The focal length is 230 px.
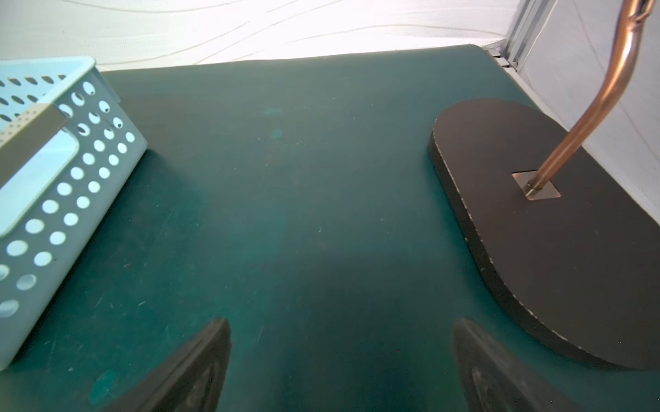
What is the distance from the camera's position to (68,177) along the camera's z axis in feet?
0.565

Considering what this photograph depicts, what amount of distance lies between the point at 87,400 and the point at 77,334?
4.2 cm

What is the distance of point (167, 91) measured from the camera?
331 mm

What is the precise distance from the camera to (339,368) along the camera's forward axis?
139mm

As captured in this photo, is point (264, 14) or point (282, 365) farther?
point (264, 14)

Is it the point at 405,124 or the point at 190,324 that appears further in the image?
the point at 405,124

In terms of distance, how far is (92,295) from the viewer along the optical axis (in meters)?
0.166

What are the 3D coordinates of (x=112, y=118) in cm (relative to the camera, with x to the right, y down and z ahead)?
(-20.1, -6.7, 20.5)

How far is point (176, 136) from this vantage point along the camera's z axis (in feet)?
0.871

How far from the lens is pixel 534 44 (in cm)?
35.1

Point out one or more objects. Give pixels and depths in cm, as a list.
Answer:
- light blue perforated basket [71,171]: 17.4 cm

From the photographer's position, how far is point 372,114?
287 millimetres

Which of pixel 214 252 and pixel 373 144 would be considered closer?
pixel 214 252

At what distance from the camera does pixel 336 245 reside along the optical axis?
186mm

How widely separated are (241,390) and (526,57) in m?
0.522

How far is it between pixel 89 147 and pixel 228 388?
20.5cm

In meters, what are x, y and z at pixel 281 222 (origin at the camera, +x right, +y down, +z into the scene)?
(-0.049, 0.018, 0.199)

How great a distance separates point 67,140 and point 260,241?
0.158 metres
